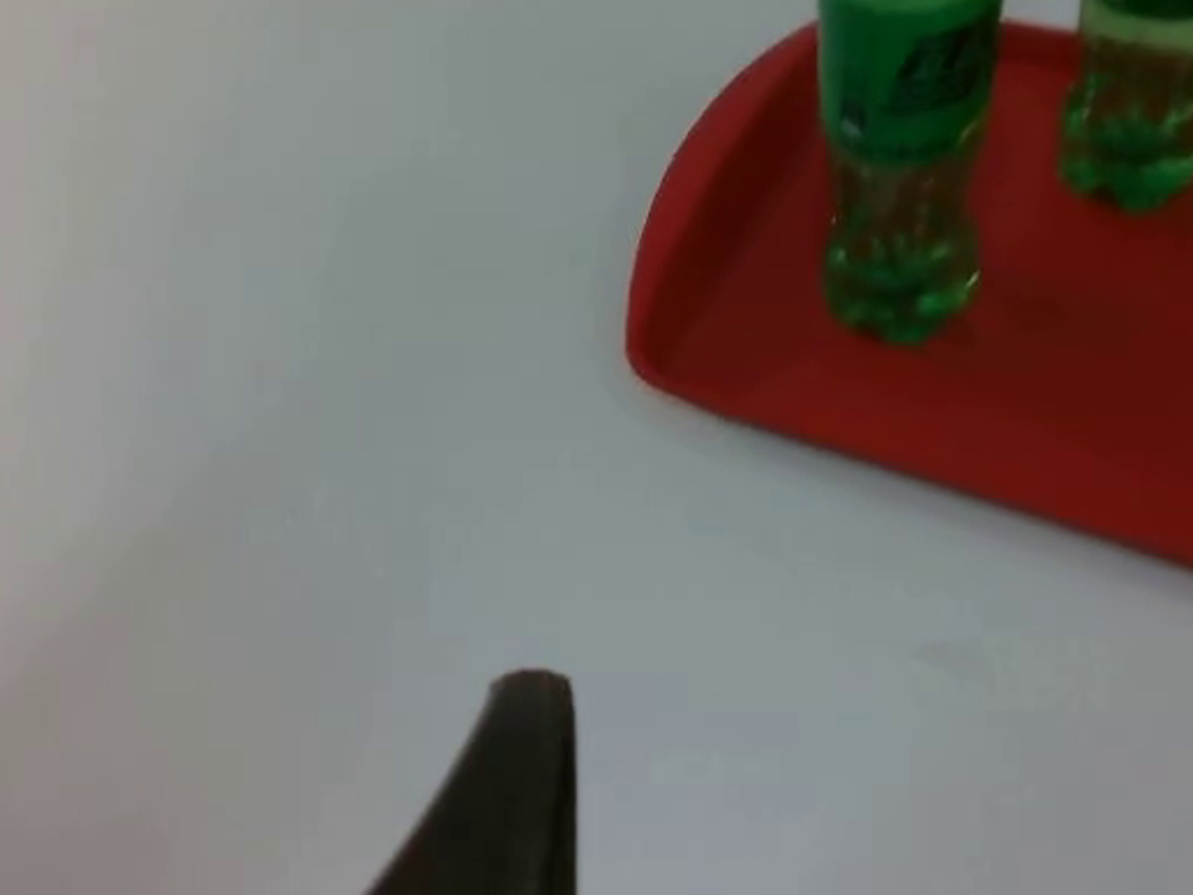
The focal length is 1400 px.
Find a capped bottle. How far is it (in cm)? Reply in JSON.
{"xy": [905, 88], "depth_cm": 45.7}
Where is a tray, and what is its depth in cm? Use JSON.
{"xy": [1134, 386], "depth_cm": 52.4}
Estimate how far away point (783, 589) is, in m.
0.492
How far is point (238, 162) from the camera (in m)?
0.691
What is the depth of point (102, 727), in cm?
49.4
